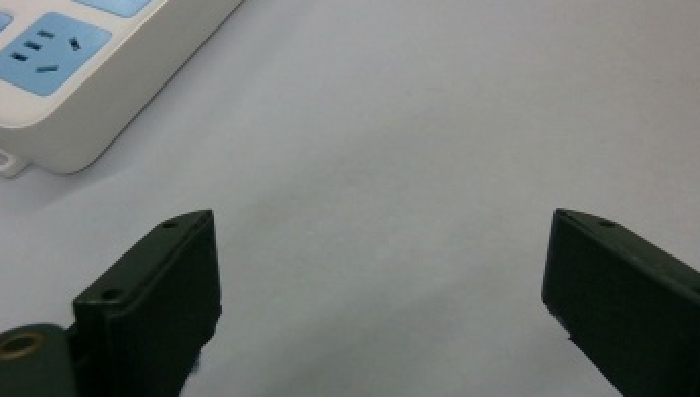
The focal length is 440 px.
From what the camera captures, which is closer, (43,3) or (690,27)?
(43,3)

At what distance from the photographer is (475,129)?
16.8cm

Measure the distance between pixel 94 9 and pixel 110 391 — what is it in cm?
15.7

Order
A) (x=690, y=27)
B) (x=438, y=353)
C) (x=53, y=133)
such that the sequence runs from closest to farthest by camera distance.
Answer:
(x=438, y=353)
(x=53, y=133)
(x=690, y=27)

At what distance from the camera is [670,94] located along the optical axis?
17.4 cm

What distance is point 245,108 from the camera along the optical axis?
178 mm

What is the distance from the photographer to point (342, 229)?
5.85 inches

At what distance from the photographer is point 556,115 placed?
170mm

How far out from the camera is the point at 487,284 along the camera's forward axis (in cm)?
13.7

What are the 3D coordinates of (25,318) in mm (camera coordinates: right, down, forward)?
(-102, 38, 137)

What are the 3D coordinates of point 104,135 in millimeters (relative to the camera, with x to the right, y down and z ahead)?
(-92, -24, 165)

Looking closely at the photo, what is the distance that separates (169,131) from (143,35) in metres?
0.036

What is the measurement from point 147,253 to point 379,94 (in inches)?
4.88

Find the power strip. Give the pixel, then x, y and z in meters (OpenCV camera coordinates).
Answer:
(70, 51), at (-0.100, -0.052, 0.157)

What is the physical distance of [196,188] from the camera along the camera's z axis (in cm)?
16.0

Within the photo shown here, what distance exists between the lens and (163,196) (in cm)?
15.8

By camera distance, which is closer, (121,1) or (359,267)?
(359,267)

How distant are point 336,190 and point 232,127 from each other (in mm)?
51
